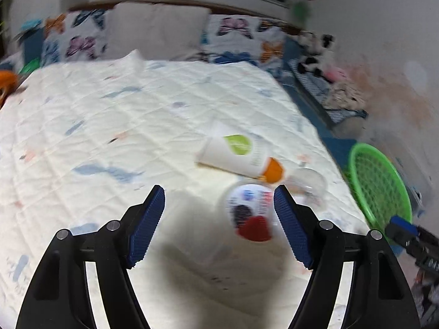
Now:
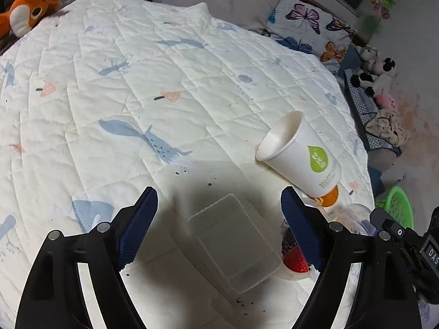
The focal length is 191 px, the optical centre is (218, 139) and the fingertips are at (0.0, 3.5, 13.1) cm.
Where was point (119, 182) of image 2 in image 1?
[97, 207]
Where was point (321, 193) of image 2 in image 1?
[258, 171]
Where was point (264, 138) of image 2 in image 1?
[201, 145]
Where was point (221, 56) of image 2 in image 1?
[156, 93]
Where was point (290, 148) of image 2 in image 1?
[210, 144]
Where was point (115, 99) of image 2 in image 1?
[81, 150]
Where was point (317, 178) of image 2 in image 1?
[246, 160]
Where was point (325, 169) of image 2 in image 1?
[250, 150]
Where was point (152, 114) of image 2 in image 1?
[111, 153]
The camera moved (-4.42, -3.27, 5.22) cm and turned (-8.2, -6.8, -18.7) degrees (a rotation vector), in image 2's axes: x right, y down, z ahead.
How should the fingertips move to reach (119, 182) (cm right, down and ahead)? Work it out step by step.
In image 1: (97, 207)
Lens distortion: large, but it mostly cancels out here
Corrected for the turn = (97, 207) rotated by (8.2, 6.8, 18.7) degrees = (119, 140)
Parallax in y = 140 - 182 = -42 px
Pixels from centre = 140 - 139 = 1 px
Depth = (focal length × move down - pixels from centre × move ahead) / parallax = (191 × (-3.27) - 1 × 5.22) / (-42) = (-624.57 - 5.22) / (-42) = -629.79 / (-42) = 15.0 cm
Right of the camera ≈ -8.8 cm
Down from the camera ≈ 3.8 cm
Offset = (right, down, depth) - fingertips = (-8.8, 3.8, 15.0) - (0.0, 3.5, 13.1) = (-8.8, 0.3, 1.9) cm
Is that point where the fingertips would close? no
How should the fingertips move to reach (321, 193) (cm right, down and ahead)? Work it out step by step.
In image 1: (258, 171)
Lens distortion: too large to triangulate
Depth ≈ 17.9 cm
Right of the camera ≈ 11.2 cm
Down from the camera ≈ 5.9 cm
Offset = (right, down, depth) - fingertips = (11.2, 5.9, 17.9) - (0.0, 3.5, 13.1) = (11.2, 2.4, 4.8) cm
Is that point where the fingertips would close? no
